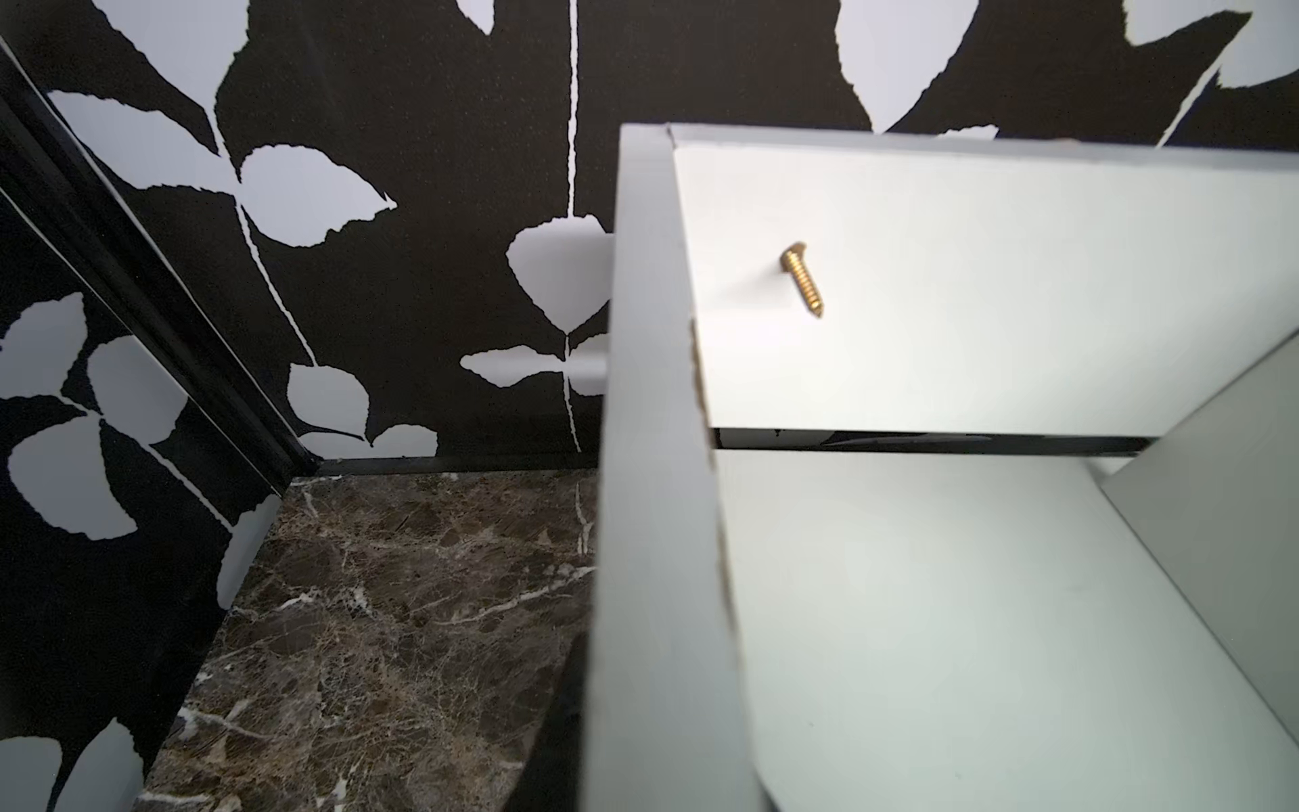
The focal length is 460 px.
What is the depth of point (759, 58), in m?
0.27
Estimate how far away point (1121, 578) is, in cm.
15.0
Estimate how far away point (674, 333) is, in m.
0.06
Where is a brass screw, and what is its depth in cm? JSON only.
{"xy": [791, 258], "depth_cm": 10.6}
